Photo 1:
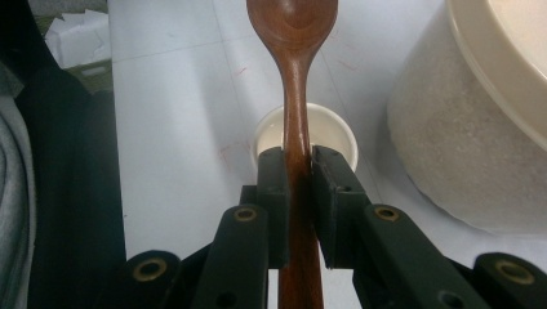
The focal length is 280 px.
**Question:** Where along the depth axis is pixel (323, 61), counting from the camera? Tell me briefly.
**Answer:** Roughly 27.2 centimetres.

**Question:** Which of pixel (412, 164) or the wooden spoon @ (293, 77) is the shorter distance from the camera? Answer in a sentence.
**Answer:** The wooden spoon @ (293, 77) is nearer the lens.

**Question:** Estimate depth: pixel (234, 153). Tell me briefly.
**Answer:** Roughly 23.6 centimetres.

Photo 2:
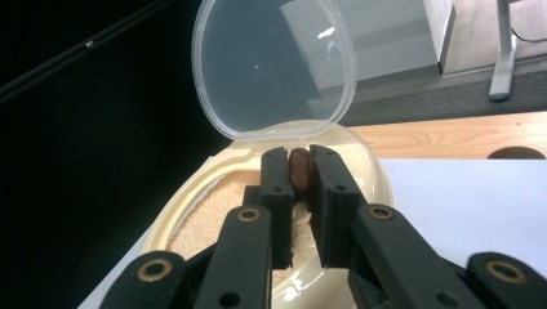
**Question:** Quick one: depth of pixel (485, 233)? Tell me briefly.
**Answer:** 24.8 centimetres, roughly.

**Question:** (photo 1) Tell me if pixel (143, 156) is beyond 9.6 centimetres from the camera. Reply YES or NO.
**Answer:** YES

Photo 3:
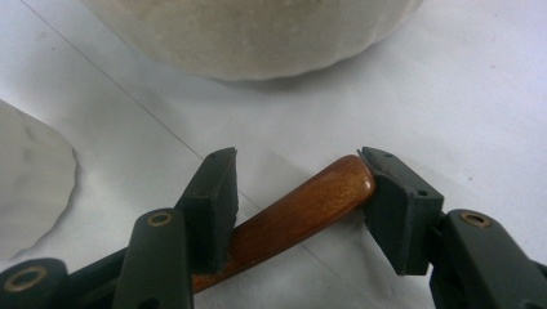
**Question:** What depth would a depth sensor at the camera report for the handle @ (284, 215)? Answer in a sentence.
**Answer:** It's 8.1 centimetres away.

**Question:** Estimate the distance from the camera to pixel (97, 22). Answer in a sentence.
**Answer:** The camera is 15.8 centimetres from pixel (97, 22).

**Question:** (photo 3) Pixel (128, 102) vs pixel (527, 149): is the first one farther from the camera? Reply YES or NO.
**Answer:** YES

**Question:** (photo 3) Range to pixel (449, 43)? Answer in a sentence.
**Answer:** It's about 12.8 centimetres away.

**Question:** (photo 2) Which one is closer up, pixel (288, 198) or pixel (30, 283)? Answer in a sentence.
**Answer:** I'd say pixel (288, 198).

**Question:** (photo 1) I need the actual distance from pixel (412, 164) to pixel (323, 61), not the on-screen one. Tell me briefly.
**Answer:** Estimated: 13.2 centimetres.

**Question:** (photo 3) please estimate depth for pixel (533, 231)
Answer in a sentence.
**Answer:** Its depth is about 9.9 centimetres.

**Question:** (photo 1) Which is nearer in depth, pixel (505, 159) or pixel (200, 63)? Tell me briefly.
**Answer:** Pixel (505, 159), I think.

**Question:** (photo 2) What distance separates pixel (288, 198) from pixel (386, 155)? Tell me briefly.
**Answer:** Around 36.5 centimetres, point to point.

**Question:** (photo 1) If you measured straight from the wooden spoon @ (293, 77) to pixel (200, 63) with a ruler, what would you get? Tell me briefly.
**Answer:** Somewhere around 18.2 centimetres.

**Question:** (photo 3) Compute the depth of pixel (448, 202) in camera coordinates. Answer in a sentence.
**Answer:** It's roughly 10.5 centimetres from the lens.

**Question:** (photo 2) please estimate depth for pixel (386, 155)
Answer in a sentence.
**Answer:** I'd say 40.7 centimetres.

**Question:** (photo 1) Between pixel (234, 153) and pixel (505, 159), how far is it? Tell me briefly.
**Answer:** Close to 17.7 centimetres.

